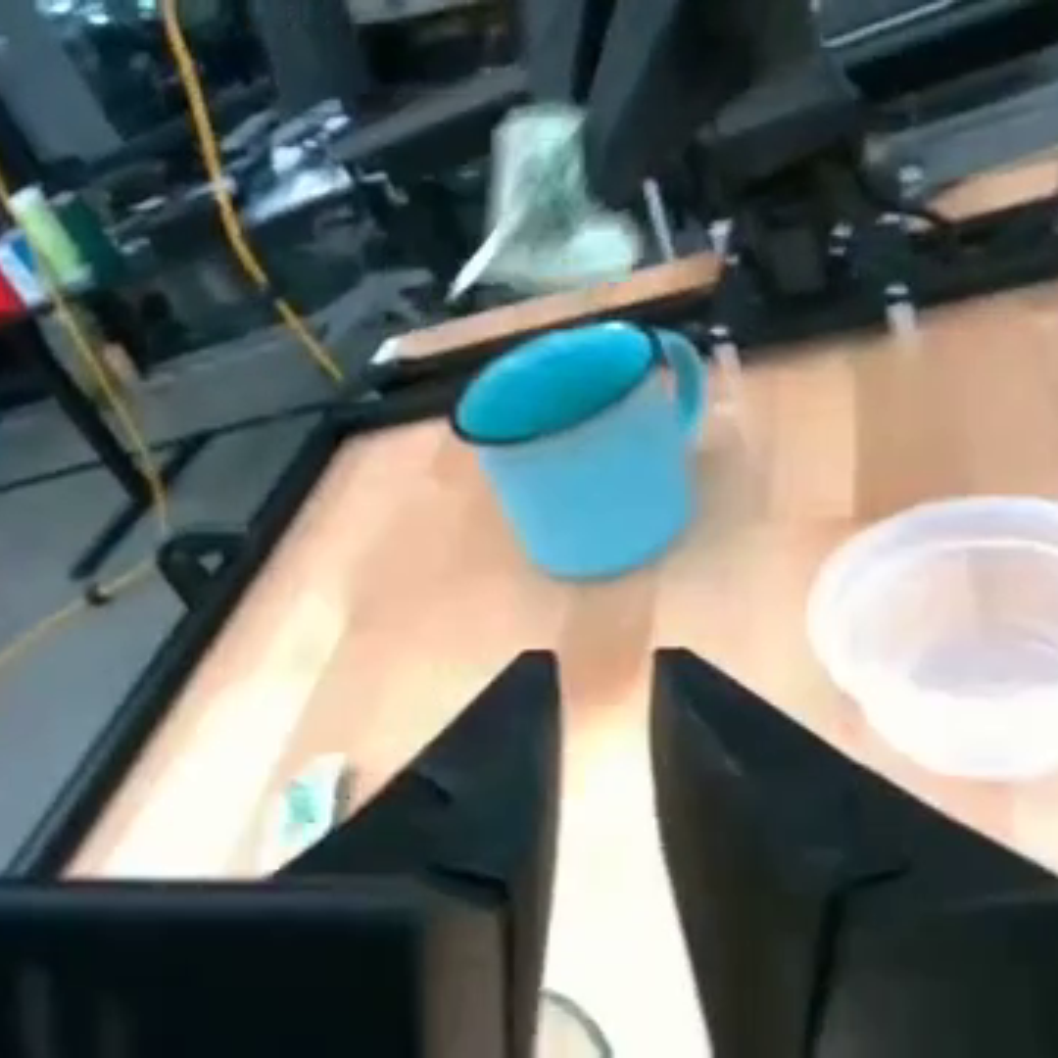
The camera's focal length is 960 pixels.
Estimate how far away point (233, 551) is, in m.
0.637
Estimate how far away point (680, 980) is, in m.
0.314
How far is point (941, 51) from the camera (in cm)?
80.7
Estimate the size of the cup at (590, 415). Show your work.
True size ≈ 13.0 cm
Edges: (544, 335), (665, 547)
Size in pixels = √((665 − 544)² + (547 − 335)²) = 244 px
